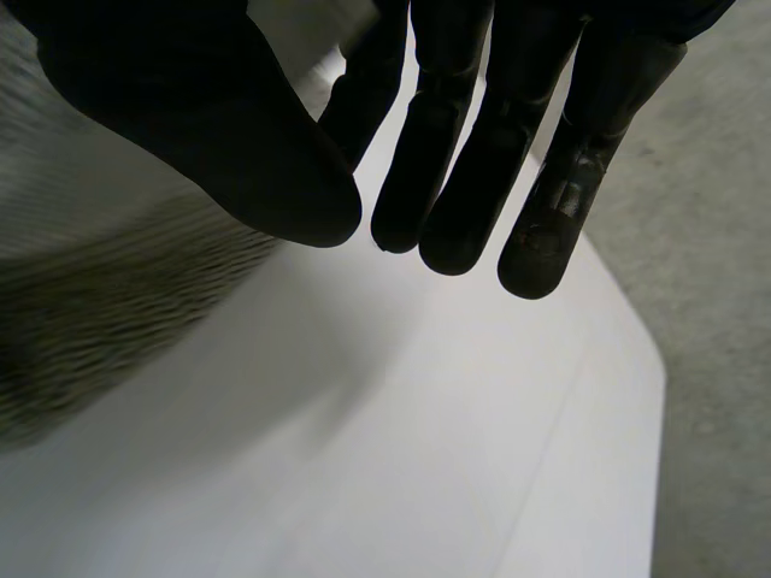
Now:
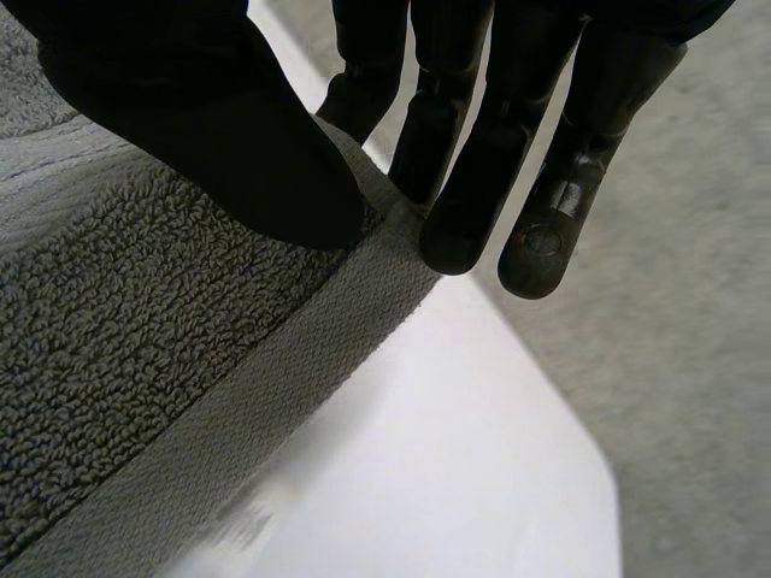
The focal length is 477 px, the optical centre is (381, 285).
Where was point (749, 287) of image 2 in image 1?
out of view
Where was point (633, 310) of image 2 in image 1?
[704, 208]
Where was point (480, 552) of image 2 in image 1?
[542, 385]
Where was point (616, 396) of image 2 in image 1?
[676, 292]
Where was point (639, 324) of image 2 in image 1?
[708, 222]
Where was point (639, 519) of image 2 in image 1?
[683, 406]
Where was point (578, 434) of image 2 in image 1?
[635, 324]
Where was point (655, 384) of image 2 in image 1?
[718, 281]
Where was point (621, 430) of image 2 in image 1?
[676, 324]
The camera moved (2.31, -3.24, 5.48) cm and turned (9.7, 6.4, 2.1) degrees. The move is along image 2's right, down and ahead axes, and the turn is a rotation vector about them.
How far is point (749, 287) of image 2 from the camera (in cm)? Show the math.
Same point in image 1: out of view, so can't triangulate
Depth by eye ≈ 46.8 cm
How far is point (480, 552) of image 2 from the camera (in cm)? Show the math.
Same point in image 1: (542, 385)
Lens distortion: small
Corrected for the turn = (542, 385) rotated by (-9.7, -6.4, -2.1) degrees = (496, 463)
Disparity in y = 463 − 552 = -89 px
Pixels from centre = 463 − 285 = 178 px
Depth = (focal length × move down − pixels from centre × move ahead) / disparity = (477 × (-3.24) − 178 × 5.48) / (-89) = (-1545.48 − 975.44) / (-89) = -2520.92 / (-89) = 28.3 cm
